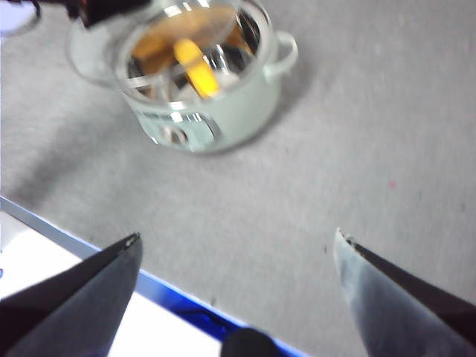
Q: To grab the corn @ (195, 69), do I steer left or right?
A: Left.
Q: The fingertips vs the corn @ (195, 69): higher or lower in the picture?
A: Lower.
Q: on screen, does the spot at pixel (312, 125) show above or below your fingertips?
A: Above.
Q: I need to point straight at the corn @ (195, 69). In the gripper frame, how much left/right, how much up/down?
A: 7.4 centimeters to the left; 4.0 centimeters up.
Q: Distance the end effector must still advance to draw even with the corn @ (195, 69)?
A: 43.7 centimeters.
